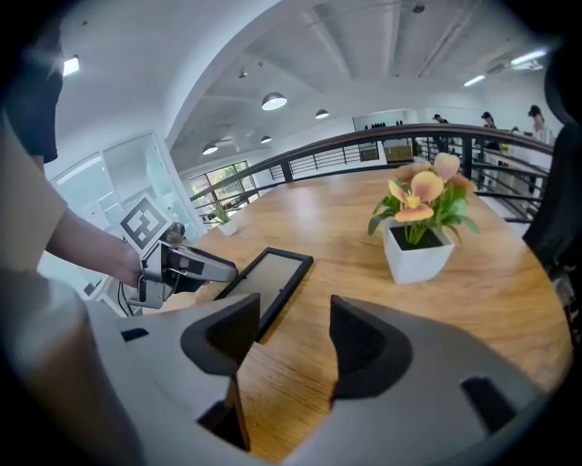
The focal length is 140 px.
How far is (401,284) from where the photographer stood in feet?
0.477

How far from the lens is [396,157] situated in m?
3.891

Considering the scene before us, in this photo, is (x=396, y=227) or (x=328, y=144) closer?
(x=396, y=227)

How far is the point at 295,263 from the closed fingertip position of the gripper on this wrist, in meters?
0.131

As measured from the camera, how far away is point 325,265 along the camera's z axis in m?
0.222

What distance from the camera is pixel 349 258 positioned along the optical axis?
0.709 ft

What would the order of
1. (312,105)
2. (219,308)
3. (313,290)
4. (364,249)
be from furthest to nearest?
(312,105)
(364,249)
(313,290)
(219,308)

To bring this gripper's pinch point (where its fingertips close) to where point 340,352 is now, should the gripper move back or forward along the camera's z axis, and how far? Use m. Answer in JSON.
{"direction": "back", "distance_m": 0.033}

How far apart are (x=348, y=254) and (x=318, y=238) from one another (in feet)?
0.269

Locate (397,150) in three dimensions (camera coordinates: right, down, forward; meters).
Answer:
(3.729, -2.803, 3.786)

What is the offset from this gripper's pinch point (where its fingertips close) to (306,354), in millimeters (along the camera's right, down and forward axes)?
(21, 81, 10)

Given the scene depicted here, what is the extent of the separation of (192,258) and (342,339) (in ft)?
0.658

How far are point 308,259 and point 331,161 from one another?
5.942 m

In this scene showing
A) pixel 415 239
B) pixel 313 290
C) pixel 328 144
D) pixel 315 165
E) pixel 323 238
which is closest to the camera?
pixel 415 239

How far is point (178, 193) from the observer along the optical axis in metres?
1.855

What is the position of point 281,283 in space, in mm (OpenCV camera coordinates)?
(-18, 85, 206)

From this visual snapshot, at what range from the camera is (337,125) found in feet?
14.867

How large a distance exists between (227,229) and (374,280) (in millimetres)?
435

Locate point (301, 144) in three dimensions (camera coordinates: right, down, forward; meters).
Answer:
(0.359, -3.680, 5.382)

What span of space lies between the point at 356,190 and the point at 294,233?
1.000ft

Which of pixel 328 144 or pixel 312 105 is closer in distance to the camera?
pixel 328 144

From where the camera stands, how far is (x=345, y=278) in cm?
18.6

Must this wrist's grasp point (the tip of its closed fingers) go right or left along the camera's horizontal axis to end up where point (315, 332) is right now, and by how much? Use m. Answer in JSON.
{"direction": "right", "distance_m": 0.032}

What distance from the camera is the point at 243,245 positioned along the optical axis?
363 millimetres

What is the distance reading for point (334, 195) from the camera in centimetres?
48.6

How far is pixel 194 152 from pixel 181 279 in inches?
200.44

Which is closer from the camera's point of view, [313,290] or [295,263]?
[313,290]
